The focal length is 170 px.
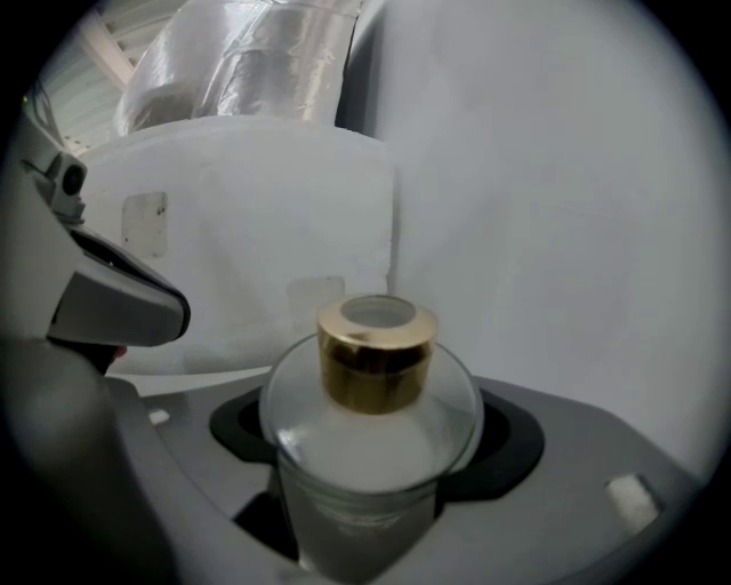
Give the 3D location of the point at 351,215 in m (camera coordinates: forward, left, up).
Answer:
(0.159, 0.016, 0.071)

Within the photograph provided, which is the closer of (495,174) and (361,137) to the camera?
(495,174)

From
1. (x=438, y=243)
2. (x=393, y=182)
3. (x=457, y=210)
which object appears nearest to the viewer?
(x=457, y=210)

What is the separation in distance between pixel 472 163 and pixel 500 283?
0.09m

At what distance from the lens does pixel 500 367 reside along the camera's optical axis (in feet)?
0.32

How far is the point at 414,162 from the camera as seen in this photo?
0.15m

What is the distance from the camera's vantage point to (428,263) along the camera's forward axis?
6.14 inches

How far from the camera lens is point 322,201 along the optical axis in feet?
0.47

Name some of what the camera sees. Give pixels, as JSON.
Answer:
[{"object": "gold-capped glass bottle", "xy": [368, 394]}]

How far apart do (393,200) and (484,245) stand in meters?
0.12

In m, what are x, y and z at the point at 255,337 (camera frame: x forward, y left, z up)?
(0.143, 0.106, -0.046)

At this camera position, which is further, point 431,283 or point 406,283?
point 406,283

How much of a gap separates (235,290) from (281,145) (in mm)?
134

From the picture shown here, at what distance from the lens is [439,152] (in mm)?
127

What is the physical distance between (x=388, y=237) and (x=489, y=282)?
11.0cm

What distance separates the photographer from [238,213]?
0.12m

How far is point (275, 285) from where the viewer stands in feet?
0.47

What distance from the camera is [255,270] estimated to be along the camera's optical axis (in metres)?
0.13
